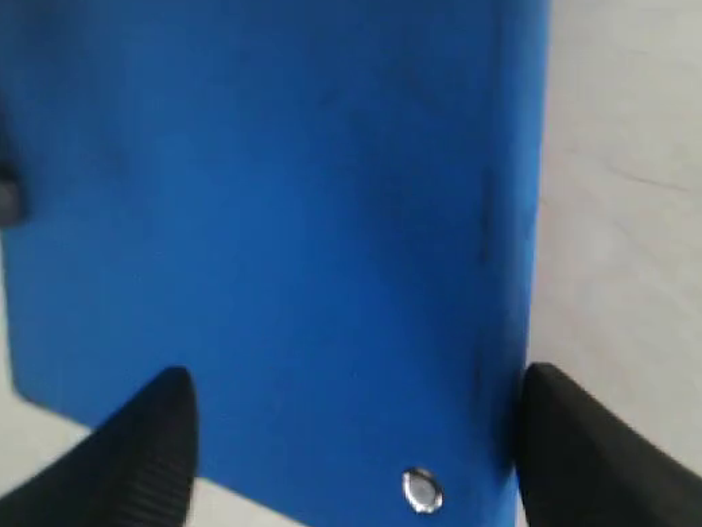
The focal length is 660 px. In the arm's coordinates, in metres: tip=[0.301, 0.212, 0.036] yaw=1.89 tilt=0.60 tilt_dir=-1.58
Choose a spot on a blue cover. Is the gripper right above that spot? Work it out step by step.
Blue cover: at (272, 139)
Going straight down, the gripper lands at: (373, 396)
Gap right in the picture: about -0.023 m
Gap up in the picture: about 0.048 m
Picture right, in the arm's axes = (cos(yaw), sin(yaw)) = (cos(1.89), sin(1.89)) = (-0.314, 0.949)
Picture up, in the arm's axes = (-sin(yaw), cos(yaw)) = (-0.949, -0.314)
Move = gap right * picture right + gap up * picture up = -0.023 * (-0.314, 0.949) + 0.048 * (-0.949, -0.314) = (-0.038, -0.037) m
New position = tip + move = (0.301, 0.212) + (-0.038, -0.037) = (0.263, 0.175) m
Length of the move = sqrt((-0.038)^2 + (-0.037)^2) = 0.053 m
Lined up (within 0.02 m)? 0.053 >= 0.02, so no
